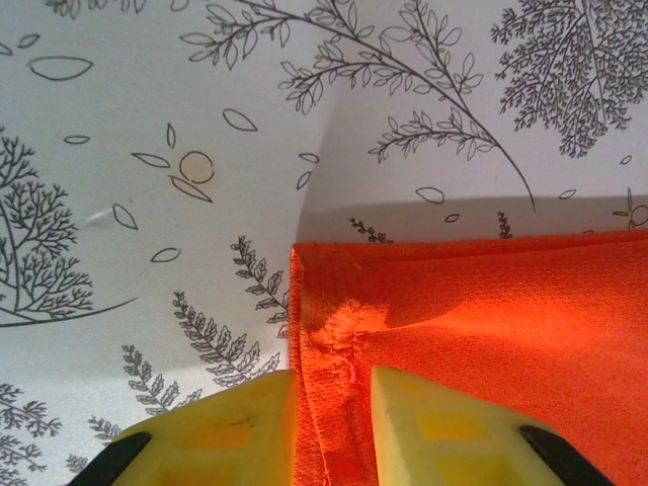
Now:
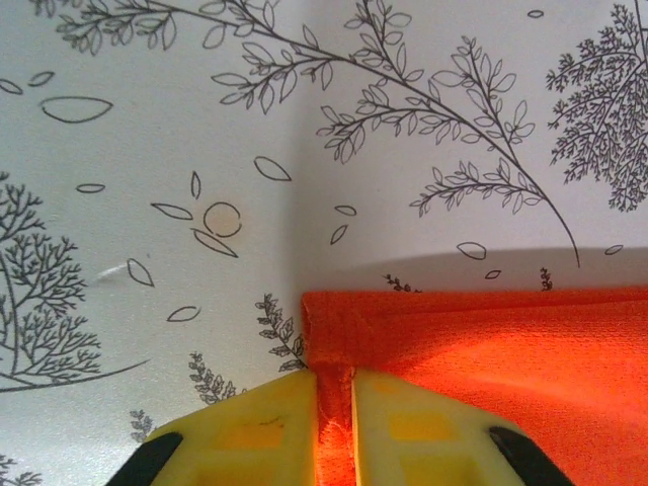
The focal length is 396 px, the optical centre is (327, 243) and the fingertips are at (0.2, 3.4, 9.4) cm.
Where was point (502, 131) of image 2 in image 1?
[452, 82]
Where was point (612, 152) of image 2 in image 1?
[559, 101]
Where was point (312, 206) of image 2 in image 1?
[278, 154]
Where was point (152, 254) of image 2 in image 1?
[134, 199]
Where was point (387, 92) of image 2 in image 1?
[341, 48]
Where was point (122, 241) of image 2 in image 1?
[107, 188]
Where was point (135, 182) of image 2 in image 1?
[116, 134]
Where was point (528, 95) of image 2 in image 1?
[474, 48]
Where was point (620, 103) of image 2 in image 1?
[563, 54]
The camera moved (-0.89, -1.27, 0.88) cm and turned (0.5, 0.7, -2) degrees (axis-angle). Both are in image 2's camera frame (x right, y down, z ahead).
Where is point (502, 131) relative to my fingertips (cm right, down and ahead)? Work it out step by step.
Same point in image 1: (452, 82)
Lens distortion: small
Corrected for the turn = (452, 82) rotated by (-0.5, -0.7, 2) degrees = (452, 91)
Parallax in x = 452 − 502 = -50 px
Pixels from centre = 452 − 327 = 125 px
Depth = (focal length × move right − pixels from centre × move ahead) / parallax = (396 × (-0.89) − 125 × 0.88) / (-50) = (-352.44 − 110) / (-50) = -462.44 / (-50) = 9.2 cm
Right of the camera = (x − centre x) × depth / focal length = (502 − 327) × 9.2 / 396 = 4.1 cm
Down from the camera = (y − centre y) × depth / focal length = (131 − 243) × 9.2 / 396 = -2.6 cm
Offset = (right, down, depth) − fingertips = (4.1, -2.6, 9.2) − (0.2, 3.4, 9.4) = (3.9, -6.0, -0.2) cm
Between the fingers? no
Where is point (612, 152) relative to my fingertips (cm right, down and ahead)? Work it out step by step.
Same point in image 1: (559, 101)
Lens distortion: small
Corrected for the turn = (559, 101) rotated by (-0.5, -0.7, 2) degrees = (557, 114)
Parallax in x = 557 − 612 = -55 px
Pixels from centre = 557 − 327 = 230 px
Depth = (focal length × move right − pixels from centre × move ahead) / parallax = (396 × (-0.89) − 230 × 0.88) / (-55) = (-352.44 − 202.4) / (-55) = -554.84 / (-55) = 10.1 cm
Right of the camera ≈ 7.4 cm
Down from the camera ≈ -2.4 cm
Offset = (right, down, depth) − fingertips = (7.4, -2.4, 10.1) − (0.2, 3.4, 9.4) = (7.2, -5.8, 0.7) cm
Between the fingers? no
